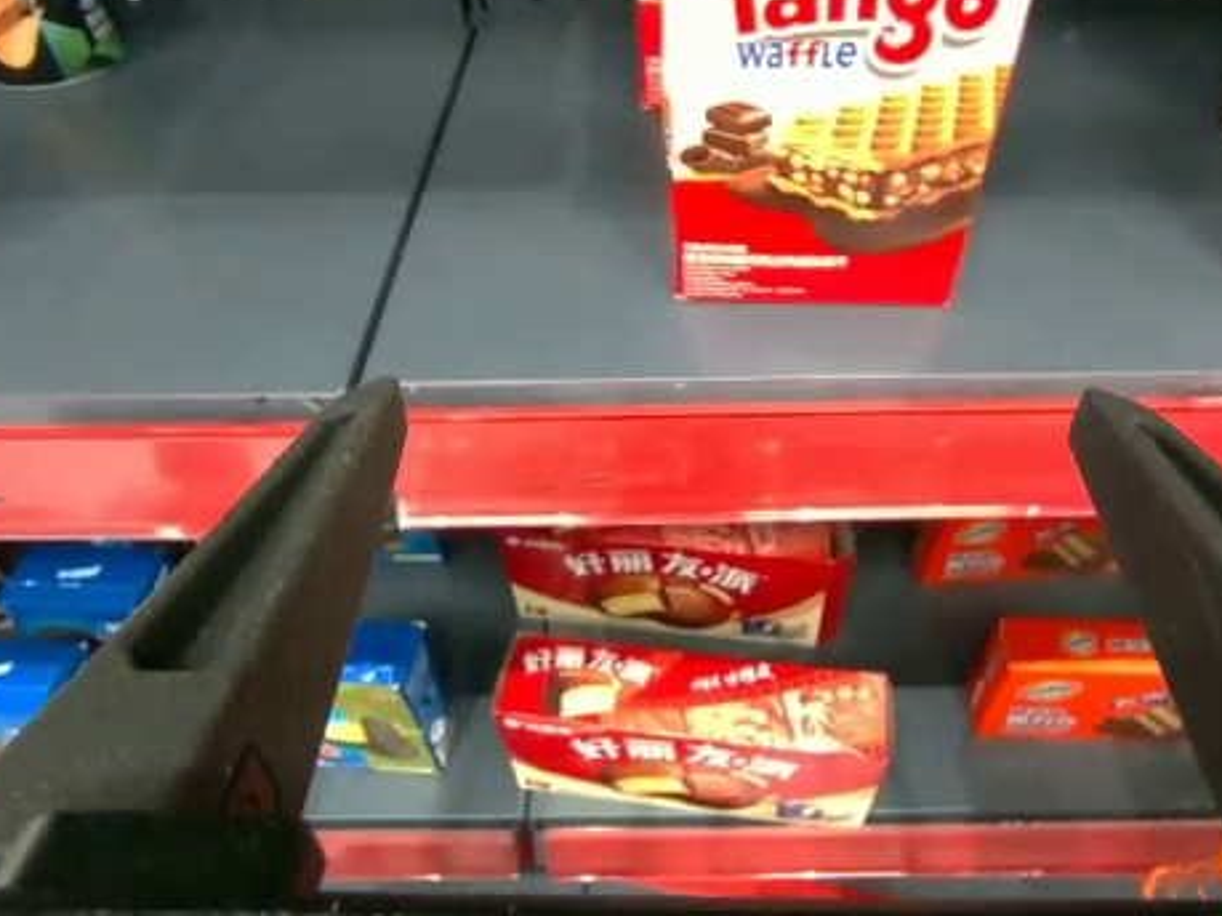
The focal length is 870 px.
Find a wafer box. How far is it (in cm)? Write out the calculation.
Pixel: (842, 118)
Edge pixels: (666, 131), (997, 131)
Size in pixels = 997 - 666 = 331 px
Physical size ≈ 9.7 cm
Distance from the camera = focal length · physical size / size in pixels = 870 · 9.7 / 331 = 25.5 cm
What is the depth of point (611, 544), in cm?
60.2
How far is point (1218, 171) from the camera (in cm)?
35.9
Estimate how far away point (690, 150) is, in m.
0.26
